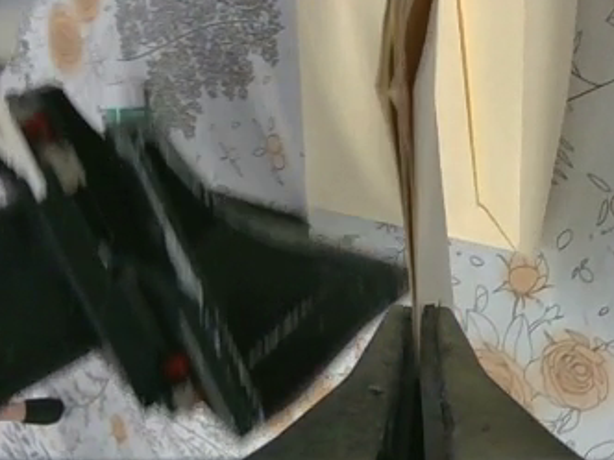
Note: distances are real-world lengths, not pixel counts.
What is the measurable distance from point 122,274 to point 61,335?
0.028 m

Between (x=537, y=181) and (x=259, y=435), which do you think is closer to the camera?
(x=259, y=435)

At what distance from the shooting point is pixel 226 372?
0.234m

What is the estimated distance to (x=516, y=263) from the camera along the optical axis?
28.0cm

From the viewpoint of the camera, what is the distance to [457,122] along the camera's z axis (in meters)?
0.284

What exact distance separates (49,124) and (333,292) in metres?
0.100

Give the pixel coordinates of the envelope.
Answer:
(415, 87)

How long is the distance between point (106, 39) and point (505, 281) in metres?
0.273

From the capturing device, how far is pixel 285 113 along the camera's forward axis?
35.4cm

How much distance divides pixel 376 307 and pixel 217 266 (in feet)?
0.210

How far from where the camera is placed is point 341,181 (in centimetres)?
33.8

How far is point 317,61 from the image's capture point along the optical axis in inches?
13.07

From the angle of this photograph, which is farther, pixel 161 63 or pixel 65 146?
pixel 161 63

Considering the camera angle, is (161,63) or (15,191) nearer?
(15,191)

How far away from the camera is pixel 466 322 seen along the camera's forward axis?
0.303m

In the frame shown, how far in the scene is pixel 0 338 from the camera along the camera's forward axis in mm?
242

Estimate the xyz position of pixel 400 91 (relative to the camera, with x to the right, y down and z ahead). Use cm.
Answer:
(1.5, -2.1, 12.2)

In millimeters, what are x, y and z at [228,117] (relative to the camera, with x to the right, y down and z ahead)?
(-35, -53, 386)
